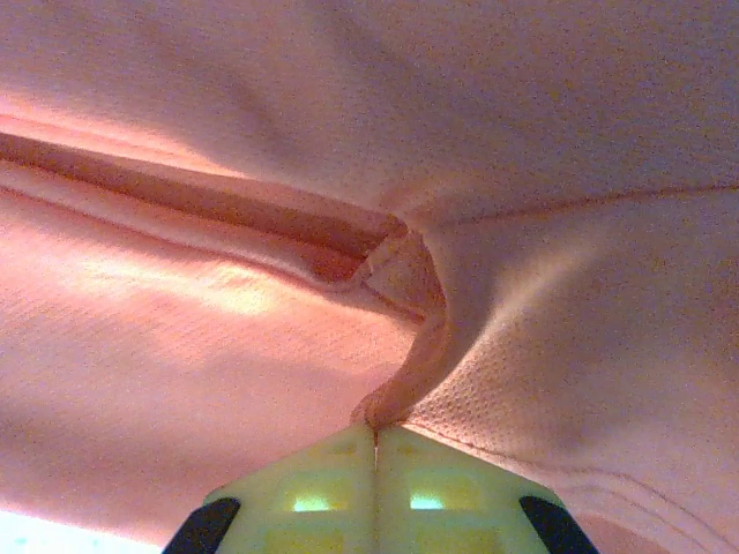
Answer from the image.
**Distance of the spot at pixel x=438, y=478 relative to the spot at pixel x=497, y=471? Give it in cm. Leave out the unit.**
0.9

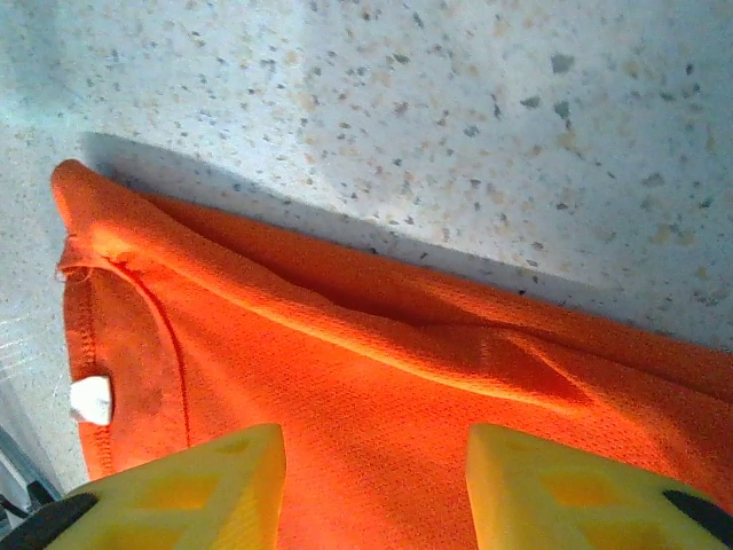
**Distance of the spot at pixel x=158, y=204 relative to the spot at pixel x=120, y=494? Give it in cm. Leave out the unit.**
13.8

